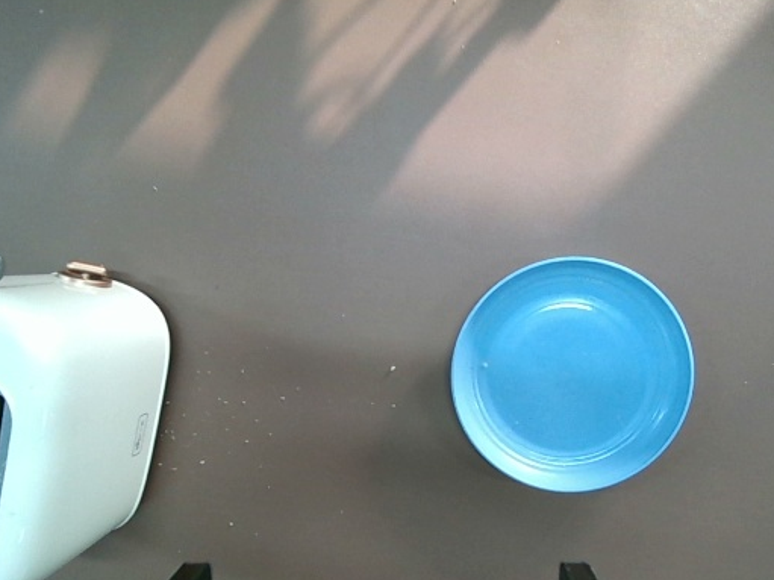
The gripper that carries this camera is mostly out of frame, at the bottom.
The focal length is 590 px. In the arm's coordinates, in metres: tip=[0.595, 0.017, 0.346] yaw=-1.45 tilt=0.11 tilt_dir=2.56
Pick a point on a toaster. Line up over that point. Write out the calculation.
Toaster: at (50, 361)
Where the gripper would land: (443, 352)
Offset right in the picture ≈ -0.244 m
Offset up in the picture ≈ 0.026 m
Picture right, in the arm's axes = (cos(yaw), sin(yaw)) = (cos(-1.45), sin(-1.45)) = (0.121, -0.993)
Picture up, in the arm's axes = (-sin(yaw), cos(yaw)) = (0.993, 0.121)
Move = offset right × picture right + offset up × picture up = -0.244 × (0.121, -0.993) + 0.026 × (0.993, 0.121) = (-0.004, 0.245) m
Goal = tip + move = (0.595, 0.017) + (-0.004, 0.245) = (0.591, 0.262) m
Distance to move = √((-0.004)² + 0.245²) = 0.245 m
Lined up already (within 0.02 m)? 0.245 ≥ 0.02, so no
